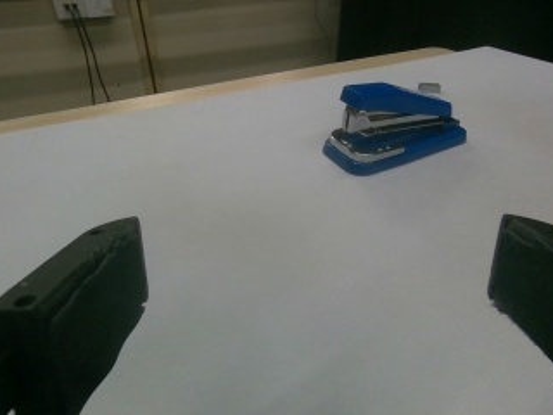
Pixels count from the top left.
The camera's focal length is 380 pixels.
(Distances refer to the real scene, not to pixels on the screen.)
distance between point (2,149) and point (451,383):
38.3 centimetres.
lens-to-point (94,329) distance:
6.9 centimetres.
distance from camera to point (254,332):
18.6 centimetres.
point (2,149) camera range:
33.1 centimetres.
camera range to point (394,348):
17.9 centimetres.
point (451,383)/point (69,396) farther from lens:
Point (451,383).
